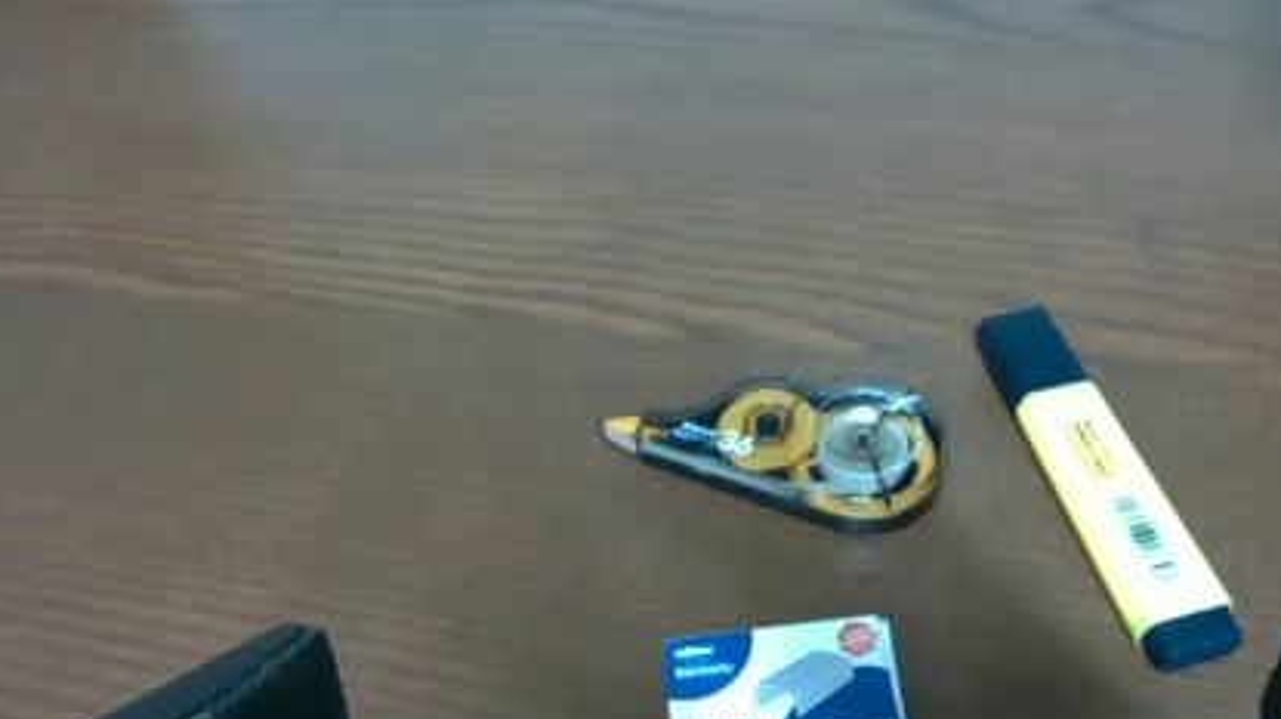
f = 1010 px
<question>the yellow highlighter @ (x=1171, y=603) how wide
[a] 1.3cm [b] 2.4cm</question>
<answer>b</answer>
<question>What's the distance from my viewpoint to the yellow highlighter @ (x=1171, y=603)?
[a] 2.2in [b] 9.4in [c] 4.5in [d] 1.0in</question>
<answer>b</answer>
